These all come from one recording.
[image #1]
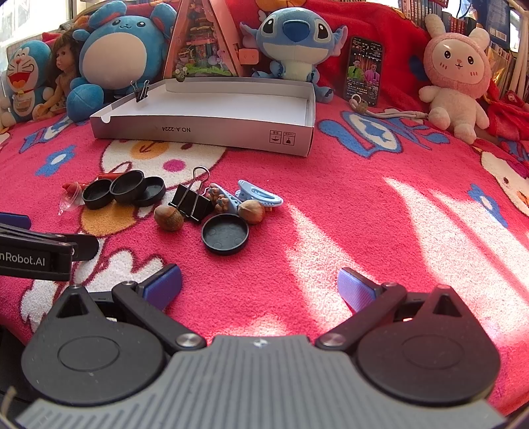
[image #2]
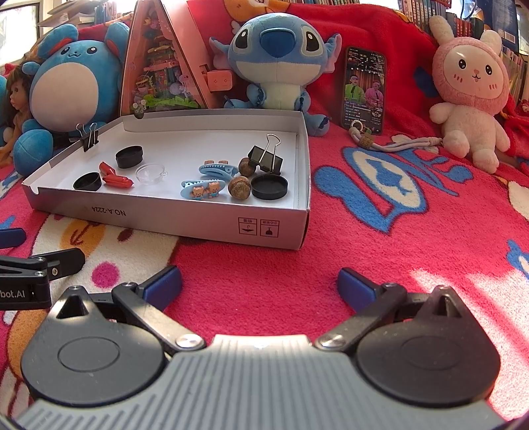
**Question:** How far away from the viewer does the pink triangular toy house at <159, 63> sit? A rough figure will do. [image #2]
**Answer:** 32 centimeters

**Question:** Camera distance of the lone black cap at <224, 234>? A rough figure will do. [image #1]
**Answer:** 18 centimeters

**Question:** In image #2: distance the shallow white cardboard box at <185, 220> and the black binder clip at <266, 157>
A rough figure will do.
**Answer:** 11 centimeters

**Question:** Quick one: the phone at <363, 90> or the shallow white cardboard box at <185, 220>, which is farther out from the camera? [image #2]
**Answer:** The phone

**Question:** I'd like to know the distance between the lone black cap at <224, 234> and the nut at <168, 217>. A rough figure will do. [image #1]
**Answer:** 4 centimeters

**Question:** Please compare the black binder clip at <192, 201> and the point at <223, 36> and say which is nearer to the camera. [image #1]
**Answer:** The black binder clip at <192, 201>

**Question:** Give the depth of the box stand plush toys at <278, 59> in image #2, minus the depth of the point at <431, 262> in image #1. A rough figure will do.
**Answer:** 13 centimeters

